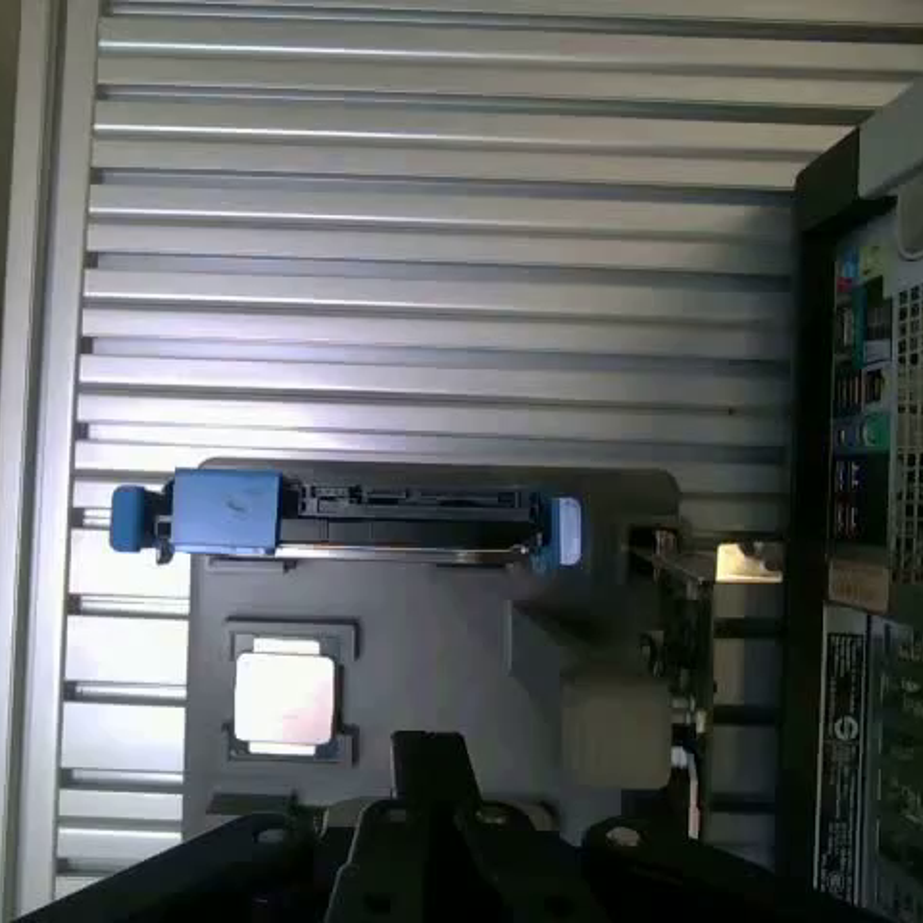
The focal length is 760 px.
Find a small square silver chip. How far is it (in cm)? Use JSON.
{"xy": [283, 697], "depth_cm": 31.8}
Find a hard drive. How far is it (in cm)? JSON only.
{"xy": [356, 520], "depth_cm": 18.8}
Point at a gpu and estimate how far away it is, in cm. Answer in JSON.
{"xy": [679, 645], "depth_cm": 27.6}
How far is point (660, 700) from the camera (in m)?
0.195
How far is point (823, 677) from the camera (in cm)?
32.0
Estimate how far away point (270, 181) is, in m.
0.351
